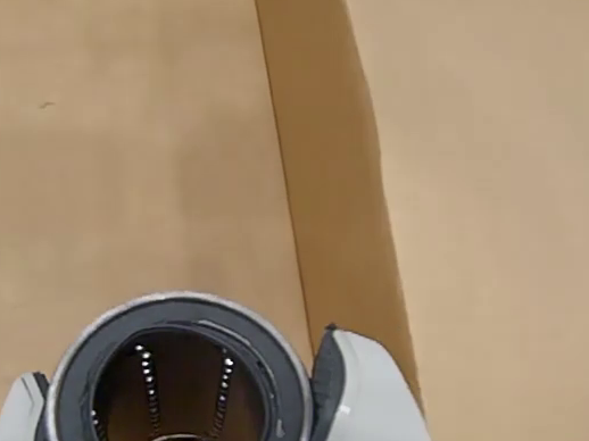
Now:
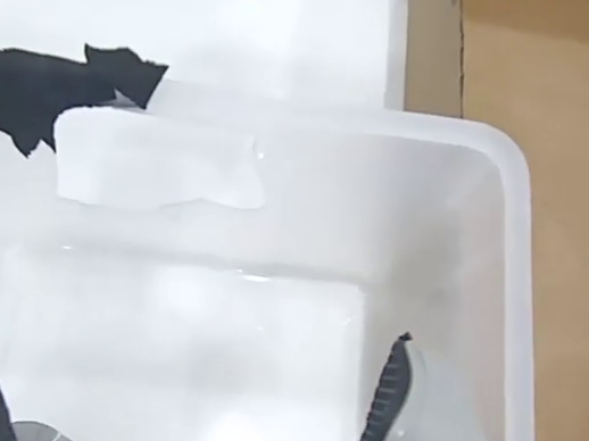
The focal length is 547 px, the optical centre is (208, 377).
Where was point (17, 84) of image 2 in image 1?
out of view
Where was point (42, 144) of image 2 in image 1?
out of view
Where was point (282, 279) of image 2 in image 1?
out of view
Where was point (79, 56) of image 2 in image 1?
out of view
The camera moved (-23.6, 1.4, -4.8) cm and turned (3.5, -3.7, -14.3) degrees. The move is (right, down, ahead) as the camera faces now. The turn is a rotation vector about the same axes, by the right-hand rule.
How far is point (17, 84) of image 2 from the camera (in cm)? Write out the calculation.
Match in image 1: out of view, so can't triangulate
Depth ≈ 15.8 cm
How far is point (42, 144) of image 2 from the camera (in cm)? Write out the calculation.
Match in image 1: out of view, so can't triangulate
Depth ≈ 17.9 cm
